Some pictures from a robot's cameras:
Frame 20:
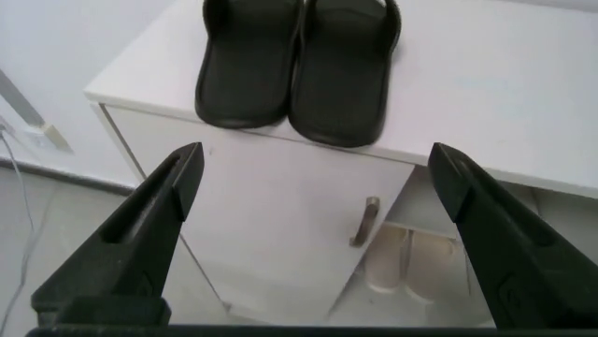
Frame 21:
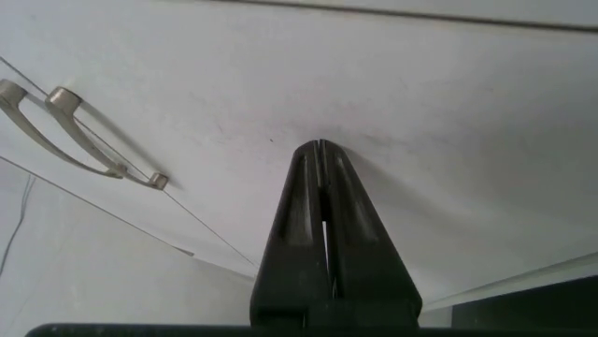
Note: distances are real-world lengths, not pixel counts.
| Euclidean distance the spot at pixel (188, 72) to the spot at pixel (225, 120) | 4 cm |
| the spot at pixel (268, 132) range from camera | 17 cm |
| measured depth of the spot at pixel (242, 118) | 16 cm |
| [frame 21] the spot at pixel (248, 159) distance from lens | 20 cm |
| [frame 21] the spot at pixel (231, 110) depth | 16 cm |
